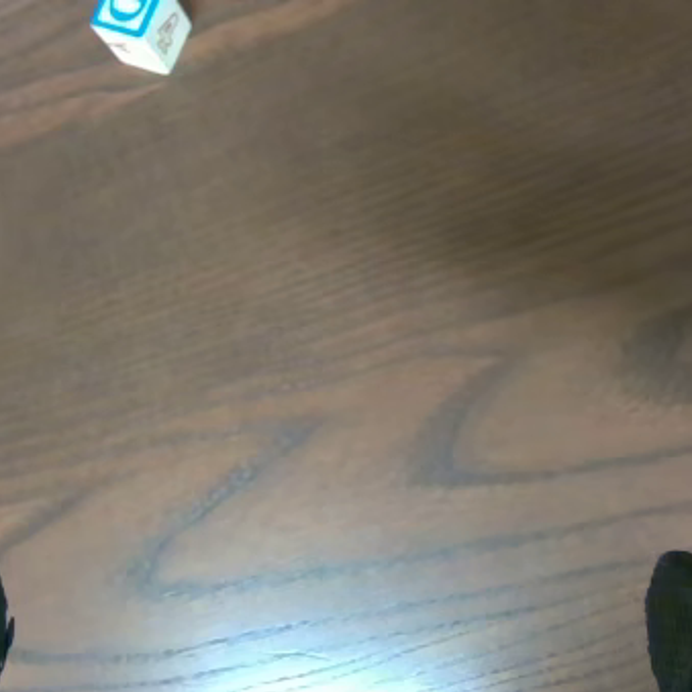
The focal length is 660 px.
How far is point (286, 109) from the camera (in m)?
0.308
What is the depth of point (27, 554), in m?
0.304
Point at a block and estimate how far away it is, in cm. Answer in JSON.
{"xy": [143, 33], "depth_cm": 29.6}
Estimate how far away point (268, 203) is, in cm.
30.4
